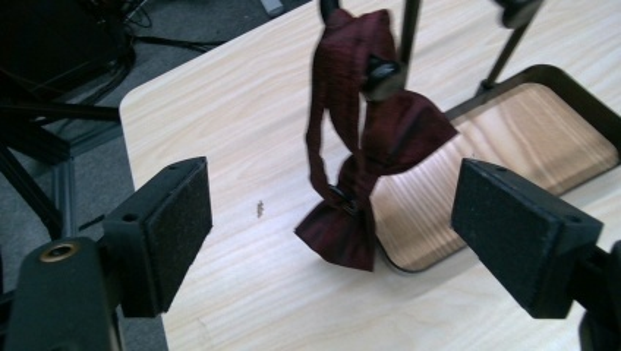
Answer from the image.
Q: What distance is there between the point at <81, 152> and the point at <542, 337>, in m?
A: 1.388
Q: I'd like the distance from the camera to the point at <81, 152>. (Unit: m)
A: 1.158
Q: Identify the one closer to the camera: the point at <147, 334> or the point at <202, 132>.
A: point at <202, 132>
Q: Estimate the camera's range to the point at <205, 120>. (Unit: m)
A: 0.339
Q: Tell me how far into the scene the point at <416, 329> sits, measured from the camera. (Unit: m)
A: 0.228
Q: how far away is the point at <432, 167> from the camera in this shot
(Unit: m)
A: 0.260
